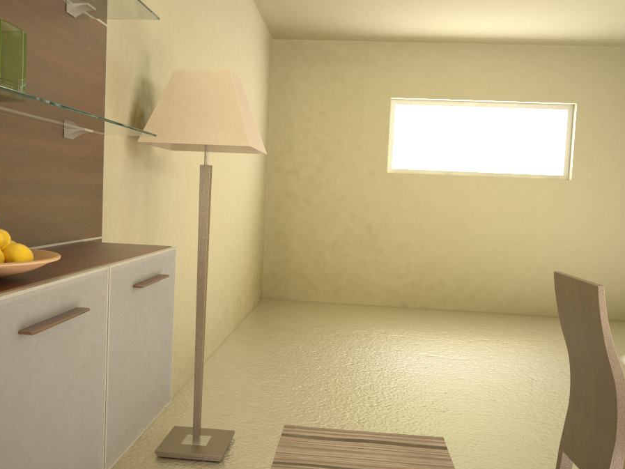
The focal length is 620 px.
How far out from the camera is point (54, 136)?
197 cm

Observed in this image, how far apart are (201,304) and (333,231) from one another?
429 centimetres

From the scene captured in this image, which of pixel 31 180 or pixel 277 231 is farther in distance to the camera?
pixel 277 231

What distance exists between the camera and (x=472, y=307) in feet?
23.2

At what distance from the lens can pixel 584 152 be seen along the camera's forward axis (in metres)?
6.88

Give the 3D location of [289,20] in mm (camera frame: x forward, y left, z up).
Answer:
(6256, 234, 2168)

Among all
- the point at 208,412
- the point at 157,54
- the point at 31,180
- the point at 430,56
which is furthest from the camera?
the point at 430,56

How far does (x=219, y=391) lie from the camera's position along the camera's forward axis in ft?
12.6

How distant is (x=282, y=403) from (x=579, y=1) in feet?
13.9

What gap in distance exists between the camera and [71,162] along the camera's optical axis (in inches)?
82.6

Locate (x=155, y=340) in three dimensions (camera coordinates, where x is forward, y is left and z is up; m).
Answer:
(2.03, 0.52, -0.35)

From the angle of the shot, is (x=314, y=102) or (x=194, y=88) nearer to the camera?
(x=194, y=88)

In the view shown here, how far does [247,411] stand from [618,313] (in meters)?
5.12

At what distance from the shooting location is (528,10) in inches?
222

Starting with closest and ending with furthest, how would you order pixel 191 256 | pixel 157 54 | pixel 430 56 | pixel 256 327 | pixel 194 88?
pixel 194 88
pixel 157 54
pixel 191 256
pixel 256 327
pixel 430 56

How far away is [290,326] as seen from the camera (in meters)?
5.82

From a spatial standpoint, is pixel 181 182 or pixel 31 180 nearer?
pixel 31 180

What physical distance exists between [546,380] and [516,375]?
8.0 inches

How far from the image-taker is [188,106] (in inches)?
106

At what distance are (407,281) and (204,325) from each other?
4453 millimetres

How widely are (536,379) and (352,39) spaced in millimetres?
4196

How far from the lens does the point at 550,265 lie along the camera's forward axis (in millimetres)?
6981

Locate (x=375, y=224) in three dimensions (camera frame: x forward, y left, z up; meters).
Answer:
(7.08, -0.72, 0.11)
